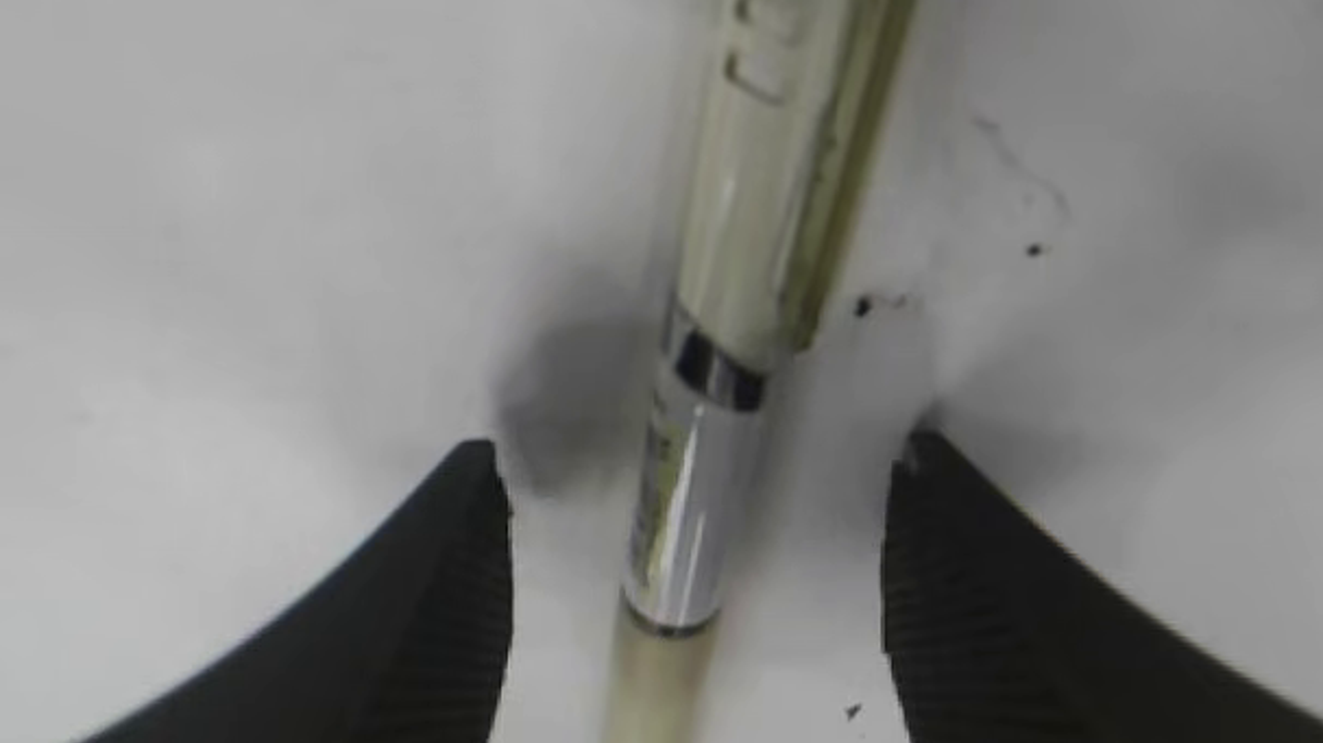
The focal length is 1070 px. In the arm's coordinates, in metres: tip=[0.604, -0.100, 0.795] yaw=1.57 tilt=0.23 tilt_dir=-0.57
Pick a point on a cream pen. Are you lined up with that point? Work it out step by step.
Cream pen: pixel (768, 245)
Spot straight below the gripper: (691, 468)
Gap right in the picture ≈ 0.007 m
Gap up in the picture ≈ 0.034 m
Picture right, in the arm's axes = (cos(yaw), sin(yaw)) = (cos(1.57), sin(1.57)) = (0.001, 1.000)
Picture up, in the arm's axes = (-sin(yaw), cos(yaw)) = (-1.000, 0.001)
Move = gap right × picture right + gap up × picture up = 0.007 × (0.001, 1.000) + 0.034 × (-1.000, 0.001) = (-0.034, 0.007) m
Goal = tip + move = (0.604, -0.100) + (-0.034, 0.007) = (0.570, -0.093) m
Distance to move = √((-0.034)² + 0.007²) = 0.035 m
Lined up (within 0.02 m)? 0.035 ≥ 0.02, so no
